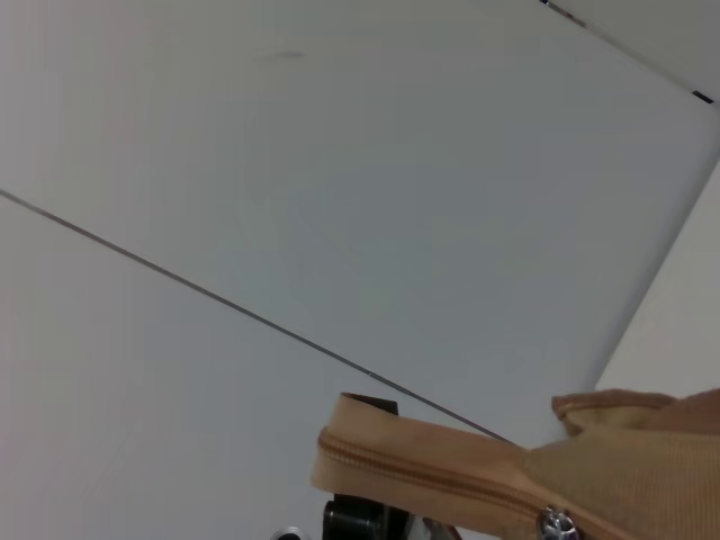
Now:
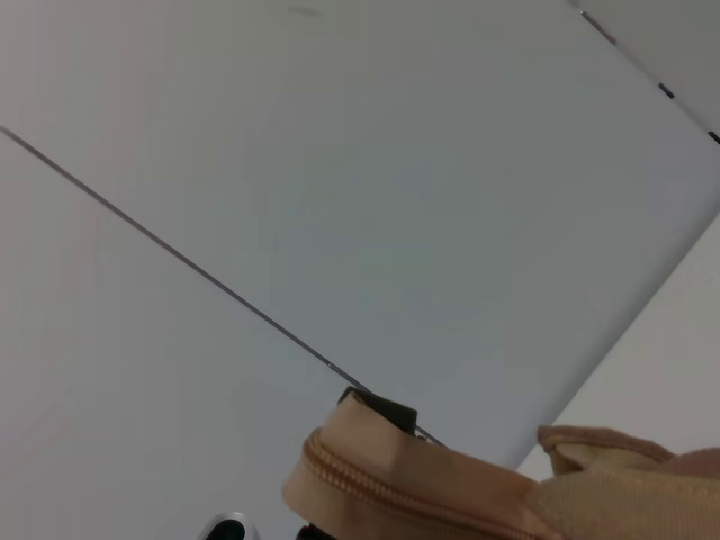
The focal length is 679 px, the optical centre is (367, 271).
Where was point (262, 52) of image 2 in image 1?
[259, 97]
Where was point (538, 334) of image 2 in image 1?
[562, 313]
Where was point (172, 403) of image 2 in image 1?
[231, 431]
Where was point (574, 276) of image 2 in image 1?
[587, 252]
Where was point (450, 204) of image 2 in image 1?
[456, 205]
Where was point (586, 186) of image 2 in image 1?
[583, 165]
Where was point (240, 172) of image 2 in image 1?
[257, 210]
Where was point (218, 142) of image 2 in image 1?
[233, 186]
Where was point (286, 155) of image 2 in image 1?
[296, 187]
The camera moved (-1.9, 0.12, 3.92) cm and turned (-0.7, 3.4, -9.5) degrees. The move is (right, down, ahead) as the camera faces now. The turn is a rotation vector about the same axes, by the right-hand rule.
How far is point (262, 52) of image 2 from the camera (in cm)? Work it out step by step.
Match in image 1: (259, 97)
Lens distortion: small
Without the rotation = (259, 97) rotated by (0.7, -3.4, 9.5) degrees = (248, 67)
Disparity in y = 67 − 52 = 15 px
Pixels from centre = 67 − 271 = -204 px
Depth = (focal length × move down − pixels from centre × move ahead) / disparity = (679 × 0.12 − (-204) × 3.92) / 15 = (81.48 − (-799.68)) / 15 = 881.16 / 15 = 58.7 cm
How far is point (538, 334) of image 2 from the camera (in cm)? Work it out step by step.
Match in image 1: (562, 313)
Lens distortion: small
Without the rotation = (562, 313) rotated by (0.7, -3.4, 9.5) degrees = (510, 332)
Disparity in x = 510 − 538 = -28 px
Pixels from centre = 510 − 367 = 143 px
Depth = (focal length × move right − pixels from centre × move ahead) / disparity = (679 × (-1.9) − 143 × 3.92) / (-28) = (-1290.1 − 560.56) / (-28) = -1850.66 / (-28) = 66.1 cm
